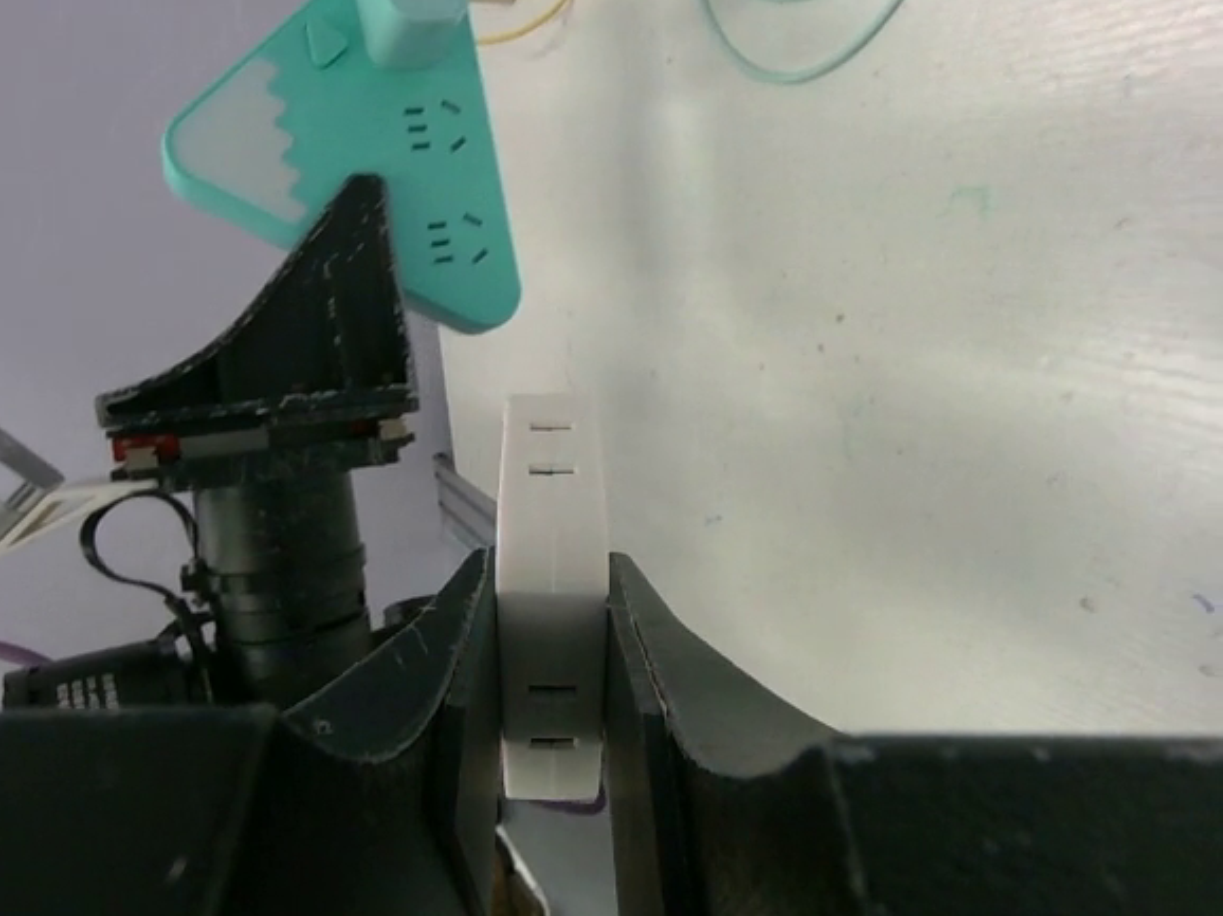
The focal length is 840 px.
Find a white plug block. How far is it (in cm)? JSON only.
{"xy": [557, 582], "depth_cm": 11.9}
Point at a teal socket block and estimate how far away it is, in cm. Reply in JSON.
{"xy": [324, 149], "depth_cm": 28.6}
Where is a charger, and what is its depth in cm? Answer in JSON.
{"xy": [415, 1], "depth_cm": 25.6}
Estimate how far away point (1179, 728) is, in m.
0.034
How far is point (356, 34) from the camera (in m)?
0.287
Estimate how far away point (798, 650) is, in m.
0.361
